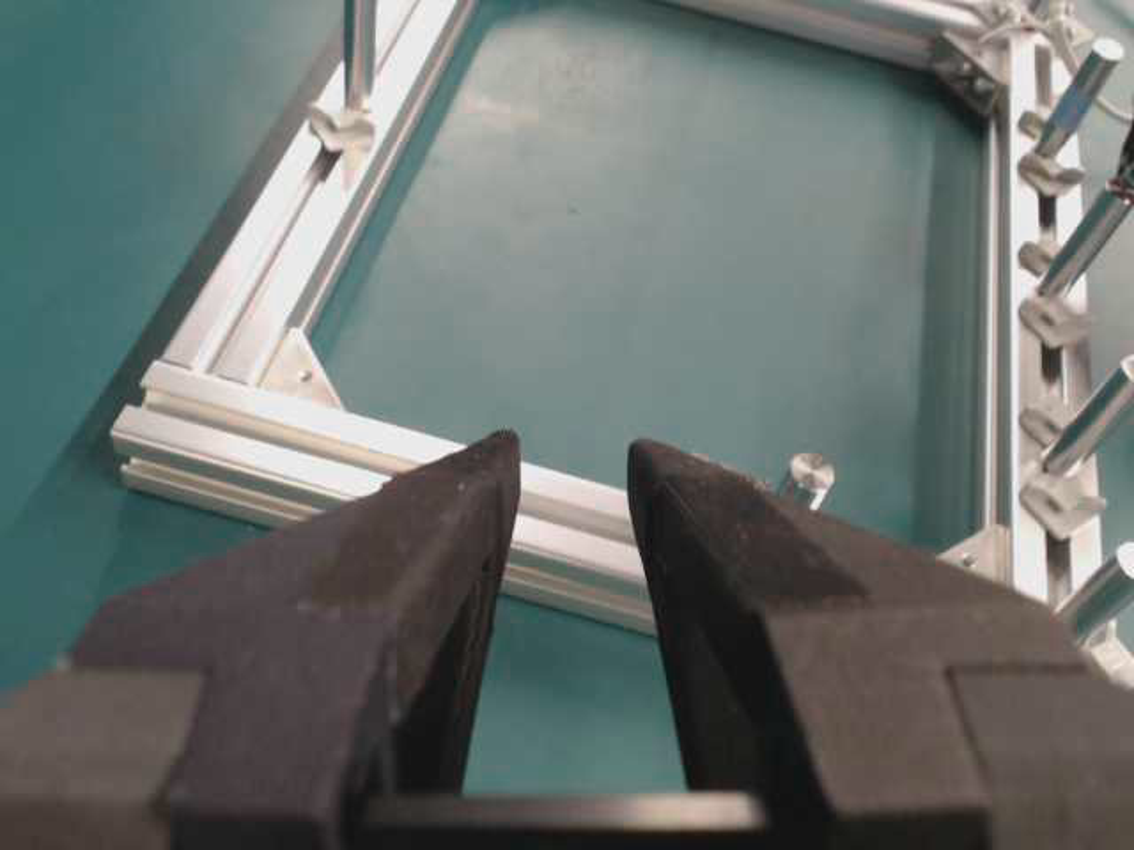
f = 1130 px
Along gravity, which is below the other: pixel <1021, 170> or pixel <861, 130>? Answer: Pixel <861, 130>.
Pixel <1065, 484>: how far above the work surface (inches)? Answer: 1.3 inches.
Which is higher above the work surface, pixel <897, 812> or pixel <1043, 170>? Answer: Pixel <897, 812>.
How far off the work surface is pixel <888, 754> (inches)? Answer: 10.2 inches.
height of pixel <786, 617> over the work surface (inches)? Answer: 10.0 inches.
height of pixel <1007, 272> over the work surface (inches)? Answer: 1.0 inches.
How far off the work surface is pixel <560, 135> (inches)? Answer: 0.0 inches.
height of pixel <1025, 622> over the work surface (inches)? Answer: 10.1 inches.
